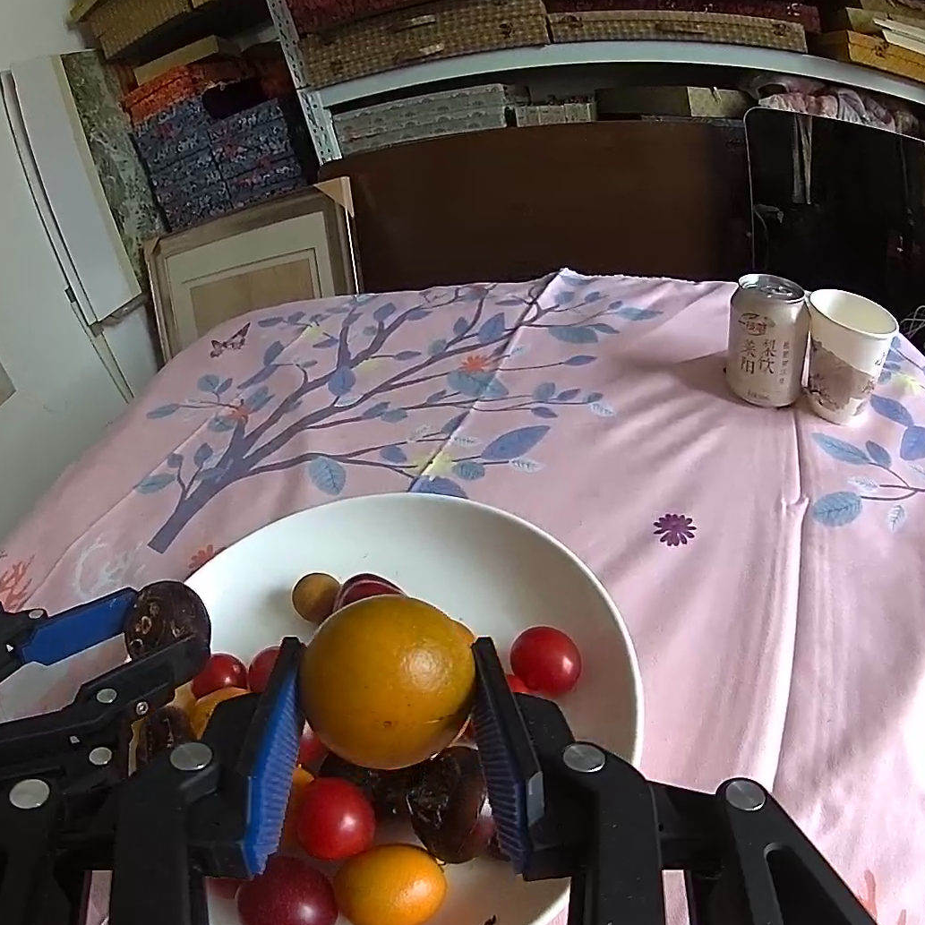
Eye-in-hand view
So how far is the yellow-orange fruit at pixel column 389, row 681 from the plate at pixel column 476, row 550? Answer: It's about 7.8 in.
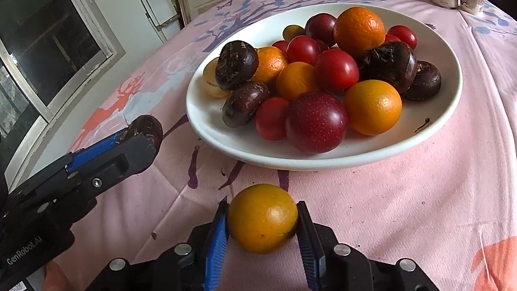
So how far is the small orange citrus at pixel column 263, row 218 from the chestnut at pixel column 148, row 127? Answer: It's about 3.4 in.
